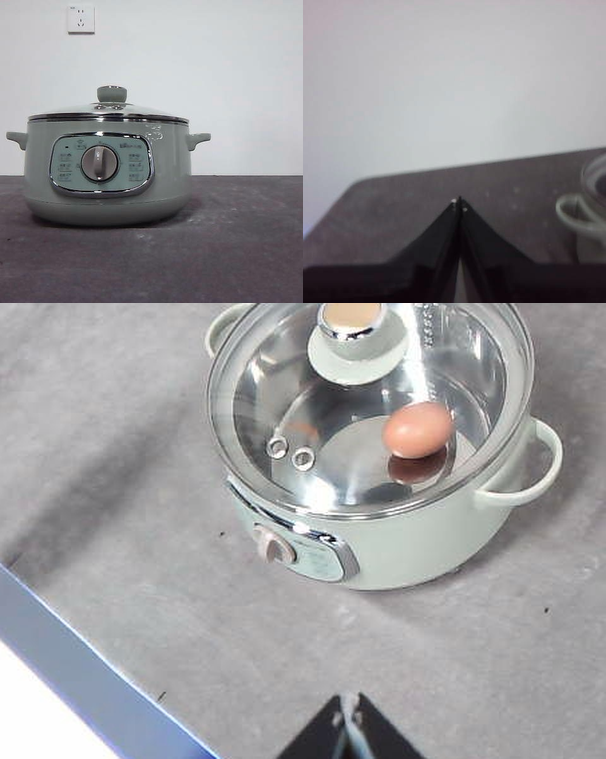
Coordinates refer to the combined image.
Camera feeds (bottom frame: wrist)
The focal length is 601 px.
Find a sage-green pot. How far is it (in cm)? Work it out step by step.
Pixel: (374, 541)
Edge pixels: (224, 468), (533, 377)
Span in pixels = sqrt((533 - 224)^2 + (468 - 377)^2) = 322 px
True span ≈ 22.4 cm
Distance = focal length * true span / span in pixels = 601 * 22.4 / 322 = 41.8 cm
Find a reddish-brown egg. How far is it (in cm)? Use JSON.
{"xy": [419, 430], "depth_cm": 44.9}
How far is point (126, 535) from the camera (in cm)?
58.5
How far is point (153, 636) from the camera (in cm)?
53.7
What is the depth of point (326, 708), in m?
0.122
